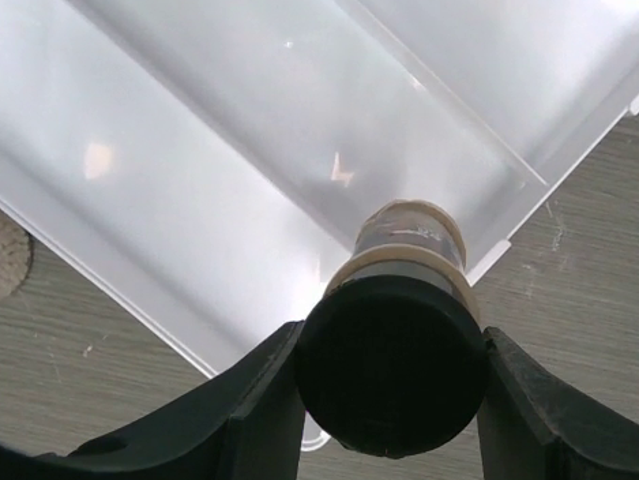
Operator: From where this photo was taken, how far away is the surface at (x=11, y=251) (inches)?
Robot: 11.5 inches
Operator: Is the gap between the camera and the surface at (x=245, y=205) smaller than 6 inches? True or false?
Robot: false
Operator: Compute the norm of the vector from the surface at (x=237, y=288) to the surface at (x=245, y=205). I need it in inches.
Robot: 1.6 inches
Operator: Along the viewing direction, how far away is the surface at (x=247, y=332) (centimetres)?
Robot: 30.3 centimetres
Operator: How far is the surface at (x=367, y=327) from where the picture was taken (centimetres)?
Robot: 12.0 centimetres
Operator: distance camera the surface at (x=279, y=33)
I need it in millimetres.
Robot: 283 millimetres
